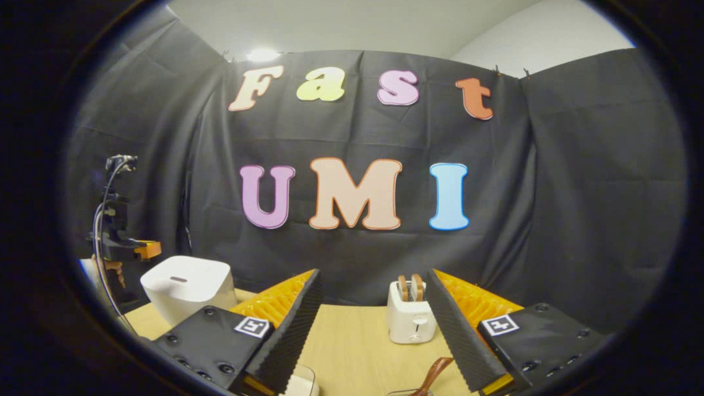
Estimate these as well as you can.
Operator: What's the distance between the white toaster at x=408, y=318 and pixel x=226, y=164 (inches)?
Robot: ~38.6 in.
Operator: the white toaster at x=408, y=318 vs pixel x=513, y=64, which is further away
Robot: Pixel x=513, y=64.
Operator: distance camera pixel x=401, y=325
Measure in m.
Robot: ~0.431 m.
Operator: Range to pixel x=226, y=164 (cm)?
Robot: ~84.4 cm.
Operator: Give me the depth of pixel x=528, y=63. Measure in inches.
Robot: ~30.0 in.
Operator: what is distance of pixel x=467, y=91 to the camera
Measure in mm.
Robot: ~841 mm.
